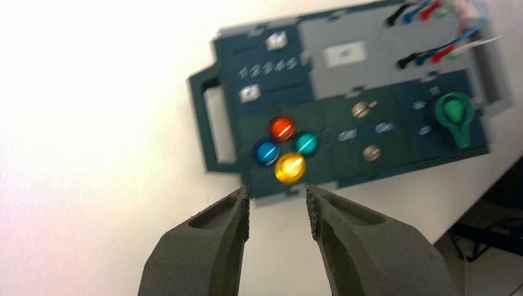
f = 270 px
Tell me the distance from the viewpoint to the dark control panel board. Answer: 32.6 centimetres
